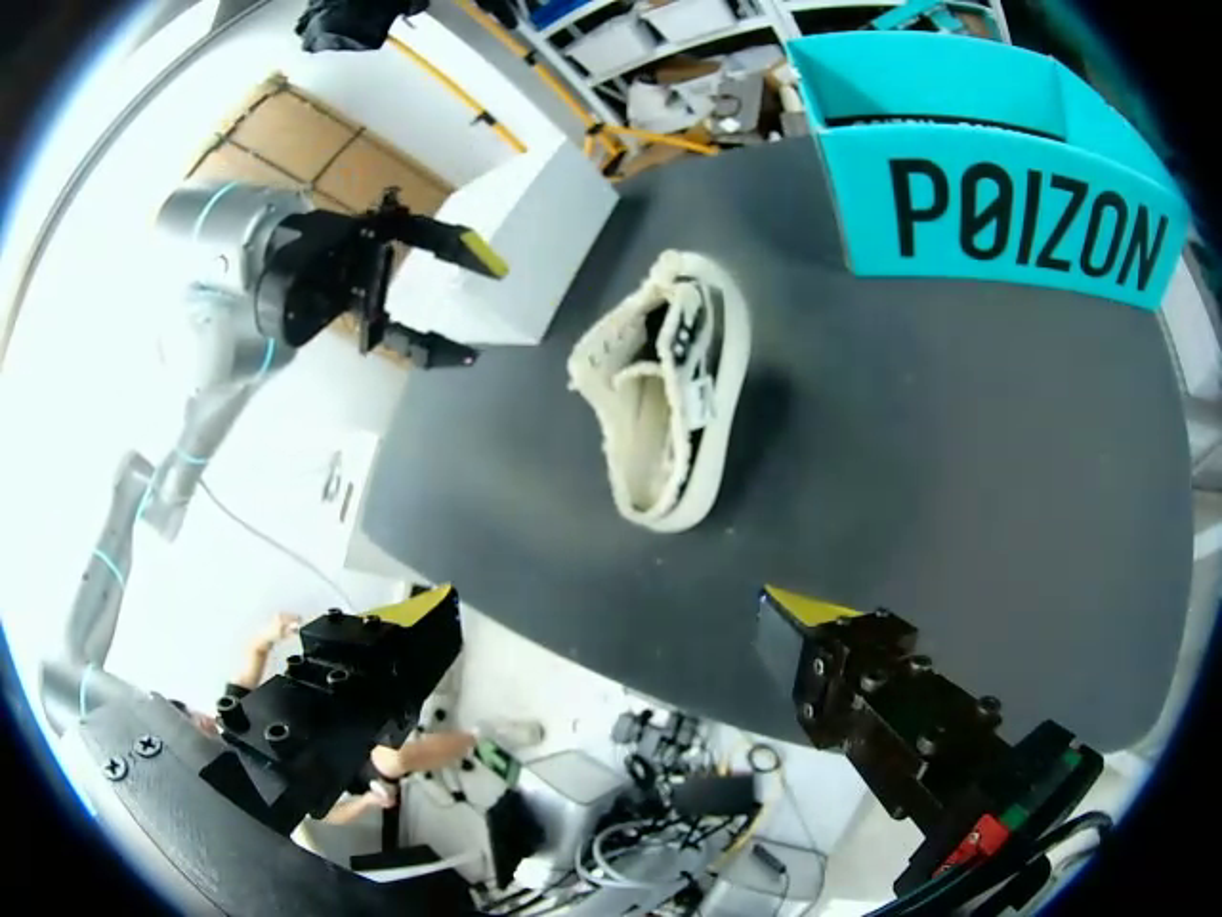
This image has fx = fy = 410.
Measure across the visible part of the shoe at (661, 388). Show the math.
Actual size ≈ 14.0 cm
Endpoints: (567, 367), (736, 406)
Apparent size = √((736 − 567)² + (406 − 367)²) = 173 px
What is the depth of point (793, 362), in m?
0.310
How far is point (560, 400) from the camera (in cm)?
45.6
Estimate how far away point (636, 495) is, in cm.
30.5
